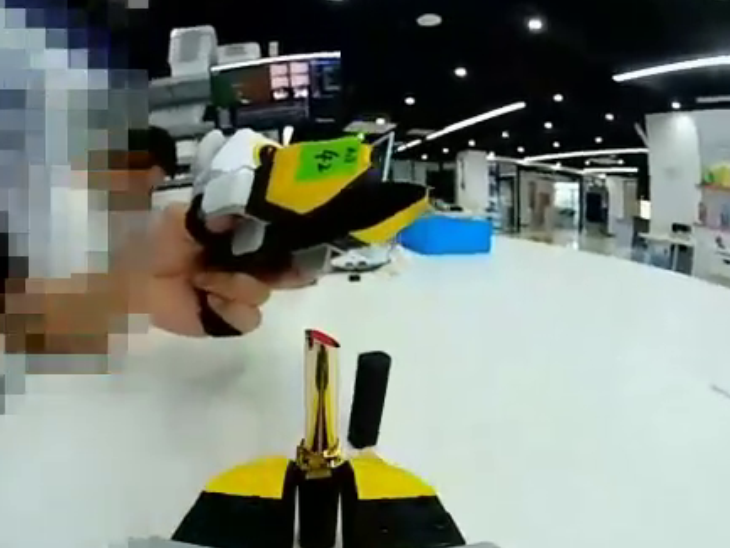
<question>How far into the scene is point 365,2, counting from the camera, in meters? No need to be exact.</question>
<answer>Approximately 2.57m.</answer>
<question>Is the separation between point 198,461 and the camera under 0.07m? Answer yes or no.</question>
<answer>No.</answer>
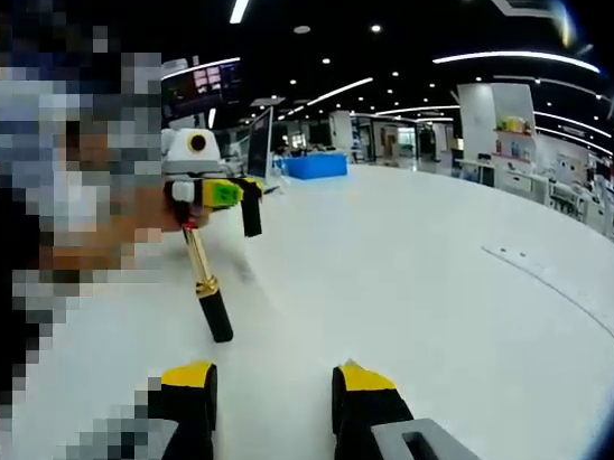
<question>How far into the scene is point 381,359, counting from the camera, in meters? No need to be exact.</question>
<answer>Approximately 0.13m.</answer>
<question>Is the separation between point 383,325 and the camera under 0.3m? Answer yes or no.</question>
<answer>Yes.</answer>
